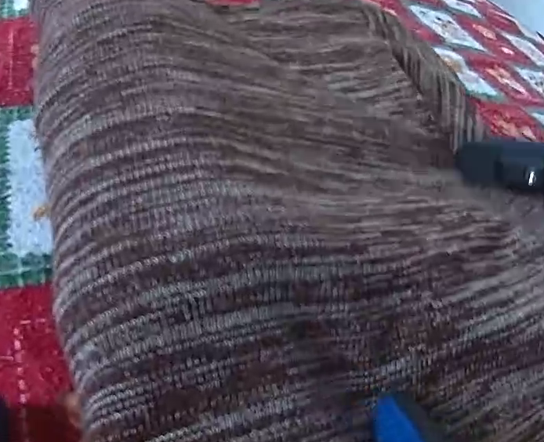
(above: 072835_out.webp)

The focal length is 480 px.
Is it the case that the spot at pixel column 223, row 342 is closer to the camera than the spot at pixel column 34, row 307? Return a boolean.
true
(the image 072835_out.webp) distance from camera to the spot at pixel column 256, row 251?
approx. 112 mm
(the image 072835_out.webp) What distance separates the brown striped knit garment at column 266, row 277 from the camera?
approx. 109 mm
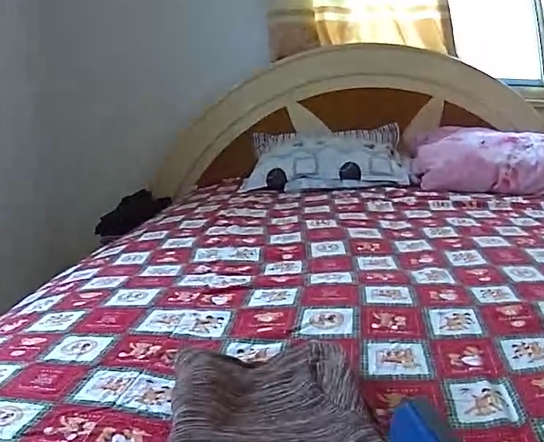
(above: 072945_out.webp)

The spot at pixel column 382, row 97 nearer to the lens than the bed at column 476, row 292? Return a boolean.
false
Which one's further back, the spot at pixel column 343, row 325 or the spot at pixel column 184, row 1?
the spot at pixel column 184, row 1
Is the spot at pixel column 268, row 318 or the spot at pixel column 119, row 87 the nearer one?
the spot at pixel column 268, row 318
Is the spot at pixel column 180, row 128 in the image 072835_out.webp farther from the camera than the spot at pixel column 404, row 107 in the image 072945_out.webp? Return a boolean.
false
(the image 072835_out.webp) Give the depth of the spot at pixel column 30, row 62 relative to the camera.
approx. 206 mm
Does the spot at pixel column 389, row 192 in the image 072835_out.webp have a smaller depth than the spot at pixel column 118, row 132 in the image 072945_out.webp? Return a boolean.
true
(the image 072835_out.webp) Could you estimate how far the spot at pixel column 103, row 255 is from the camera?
approx. 103 mm
